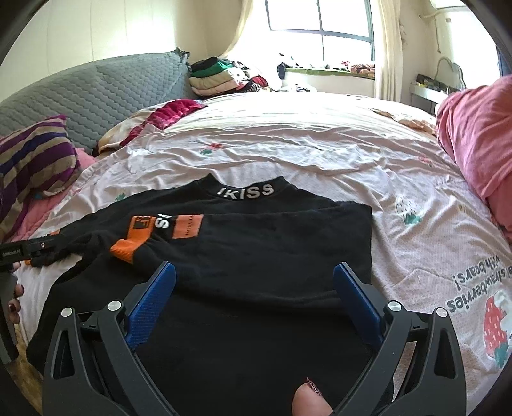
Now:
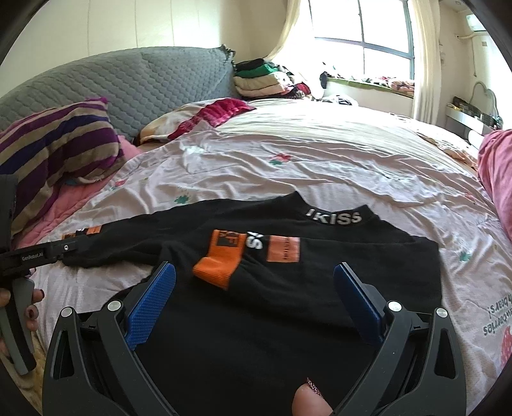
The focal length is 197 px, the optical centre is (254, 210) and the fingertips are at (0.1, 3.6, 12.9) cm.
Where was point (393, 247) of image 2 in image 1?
[307, 214]
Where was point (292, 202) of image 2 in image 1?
[205, 183]
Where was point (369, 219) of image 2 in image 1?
[283, 190]
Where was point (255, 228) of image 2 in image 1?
[168, 211]
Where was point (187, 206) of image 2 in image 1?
[121, 201]
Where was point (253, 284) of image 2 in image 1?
[152, 258]
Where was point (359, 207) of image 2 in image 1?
[272, 180]
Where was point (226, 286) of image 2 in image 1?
[132, 260]
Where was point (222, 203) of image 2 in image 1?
[147, 193]
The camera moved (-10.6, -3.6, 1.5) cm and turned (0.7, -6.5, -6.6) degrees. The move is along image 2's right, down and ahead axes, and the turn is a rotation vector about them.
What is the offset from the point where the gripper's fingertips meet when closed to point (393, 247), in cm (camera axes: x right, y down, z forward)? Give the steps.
Same point in image 1: (307, 214)
Lens distortion: too large to triangulate
Depth ≈ 23.1 cm
Right of the camera ≈ 20.2 cm
Down from the camera ≈ 5.4 cm
From the fingertips = (right, down, depth) − fingertips = (20.2, 5.4, 23.1) − (0.1, 3.6, 12.9) = (20.1, 1.8, 10.2) cm
Is that point where the fingertips would close? no
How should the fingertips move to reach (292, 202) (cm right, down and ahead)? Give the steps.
Same point in image 1: (205, 183)
Lens distortion: small
Without the rotation = (205, 183) rotated by (-0.7, 6.5, 6.6) degrees = (231, 182)
Disparity in x = 231 − 292 = -61 px
Pixels from centre = 231 − 254 = -23 px
Depth = (focal length × move right − pixels from centre × move ahead) / disparity = (197 × (-10.6) − (-23) × 1.5) / (-61) = (-2088.2 − (-34.5)) / (-61) = -2053.7 / (-61) = 33.7 cm
Right of the camera ≈ 6.7 cm
Down from the camera ≈ -1.4 cm
From the fingertips = (right, down, depth) − fingertips = (6.7, -1.4, 33.7) − (0.1, 3.6, 12.9) = (6.6, -5.0, 20.8) cm
Is that point where the fingertips would close? no
